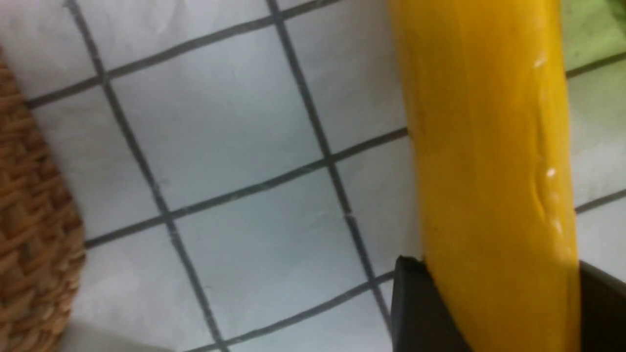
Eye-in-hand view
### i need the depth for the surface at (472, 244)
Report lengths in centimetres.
The surface at (472, 244) sits about 8.5 cm away.

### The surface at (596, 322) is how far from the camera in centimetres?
9.1 cm or so.

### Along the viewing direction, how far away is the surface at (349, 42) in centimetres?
Looks like 12.5 cm.

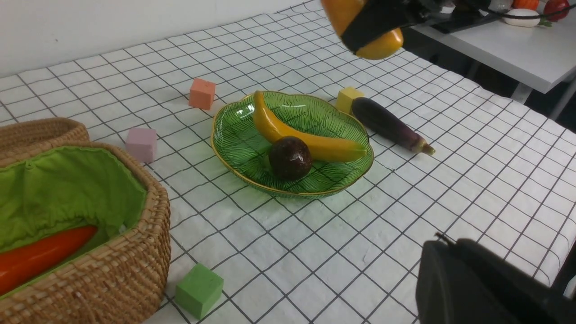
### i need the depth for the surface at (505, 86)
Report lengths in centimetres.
The surface at (505, 86) sits about 117.3 cm away.

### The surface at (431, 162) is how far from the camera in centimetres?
71.2 cm or so.

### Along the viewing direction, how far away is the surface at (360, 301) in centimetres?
Looks like 47.8 cm.

